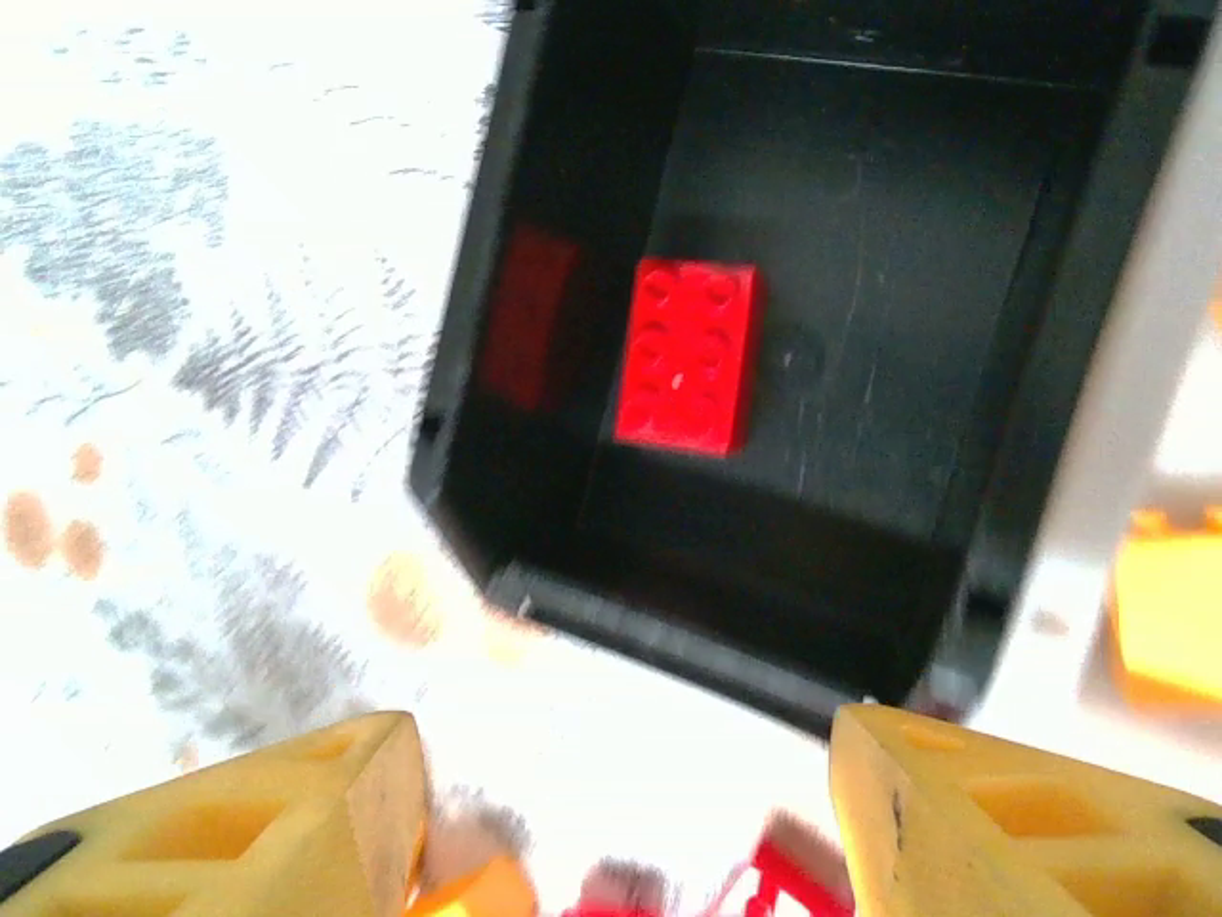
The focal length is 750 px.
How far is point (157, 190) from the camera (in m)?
0.30
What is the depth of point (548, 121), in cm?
15.8
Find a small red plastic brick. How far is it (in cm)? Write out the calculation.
Pixel: (694, 323)
Edge pixels: (678, 448), (703, 262)
Span in the image = sqrt((703 - 678)**2 + (448 - 262)**2) = 188 px
Actual span ~ 4.9 cm
Depth = focal length * actual span / span in the image = 750 * 4.9 / 188 = 19.5 cm
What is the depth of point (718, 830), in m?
0.22
